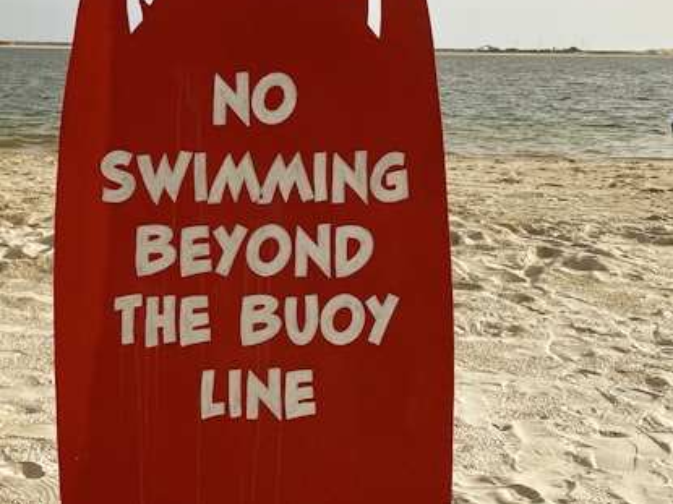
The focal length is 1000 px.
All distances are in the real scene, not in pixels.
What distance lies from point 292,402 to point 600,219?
24.1 feet

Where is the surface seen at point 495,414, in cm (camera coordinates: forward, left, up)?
(432, -64, -65)

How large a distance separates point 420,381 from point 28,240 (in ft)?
17.6

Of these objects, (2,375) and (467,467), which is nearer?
(467,467)

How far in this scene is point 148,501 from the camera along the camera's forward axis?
2334mm

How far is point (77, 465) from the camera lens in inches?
90.3

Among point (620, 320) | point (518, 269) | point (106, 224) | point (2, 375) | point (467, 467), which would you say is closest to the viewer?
point (106, 224)

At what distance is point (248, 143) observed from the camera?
2237mm

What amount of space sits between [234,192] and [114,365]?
479mm

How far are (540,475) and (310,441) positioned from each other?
1635 mm

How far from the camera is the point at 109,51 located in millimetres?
2172

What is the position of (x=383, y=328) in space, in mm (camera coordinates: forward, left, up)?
(2348, -102, -169)

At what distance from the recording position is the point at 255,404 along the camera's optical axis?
7.66 feet

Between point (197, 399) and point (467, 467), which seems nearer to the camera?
point (197, 399)

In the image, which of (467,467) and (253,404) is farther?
(467,467)

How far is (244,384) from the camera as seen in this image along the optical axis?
233 cm

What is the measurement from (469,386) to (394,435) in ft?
7.53

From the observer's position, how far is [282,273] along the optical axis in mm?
2289

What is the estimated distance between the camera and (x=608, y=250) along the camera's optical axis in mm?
7527

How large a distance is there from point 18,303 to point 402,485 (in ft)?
12.3

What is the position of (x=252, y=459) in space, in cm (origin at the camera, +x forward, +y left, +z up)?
(235, 20, -47)

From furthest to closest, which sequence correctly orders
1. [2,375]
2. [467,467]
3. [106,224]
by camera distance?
[2,375] → [467,467] → [106,224]

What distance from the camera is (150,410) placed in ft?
7.55
